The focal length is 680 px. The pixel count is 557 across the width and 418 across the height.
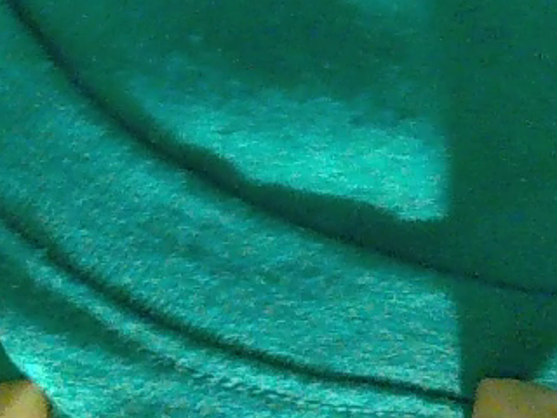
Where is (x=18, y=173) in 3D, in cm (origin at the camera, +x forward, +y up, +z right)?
(7.8, 0.4, -3.0)

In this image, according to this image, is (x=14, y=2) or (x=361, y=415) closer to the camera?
(x=14, y=2)

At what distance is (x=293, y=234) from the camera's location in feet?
0.272

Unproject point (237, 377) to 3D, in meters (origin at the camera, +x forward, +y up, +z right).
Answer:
(0.088, -0.021, -0.005)

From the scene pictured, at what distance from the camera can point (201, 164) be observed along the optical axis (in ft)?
0.258

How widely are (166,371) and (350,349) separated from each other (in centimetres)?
2.3

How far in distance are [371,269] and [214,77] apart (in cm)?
3.0

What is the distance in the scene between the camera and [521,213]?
0.273ft

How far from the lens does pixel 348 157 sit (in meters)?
0.078

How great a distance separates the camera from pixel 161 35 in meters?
0.073

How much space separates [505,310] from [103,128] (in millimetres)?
54

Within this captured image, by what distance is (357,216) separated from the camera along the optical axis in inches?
3.27

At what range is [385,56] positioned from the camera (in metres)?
0.075

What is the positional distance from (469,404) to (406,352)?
0.014 metres

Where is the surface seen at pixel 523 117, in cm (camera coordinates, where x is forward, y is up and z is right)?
(7.7, 1.0, 2.8)

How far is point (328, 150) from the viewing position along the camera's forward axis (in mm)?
77

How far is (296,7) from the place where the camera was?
7.4 centimetres
